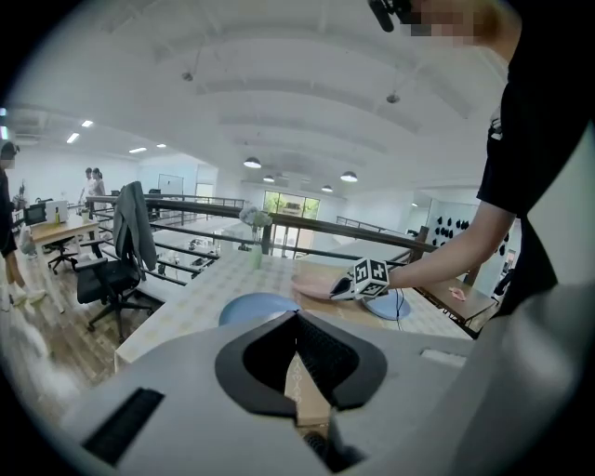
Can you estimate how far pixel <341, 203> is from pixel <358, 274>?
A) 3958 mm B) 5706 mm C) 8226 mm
B) 5706 mm
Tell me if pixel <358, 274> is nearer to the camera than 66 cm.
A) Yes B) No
A) Yes
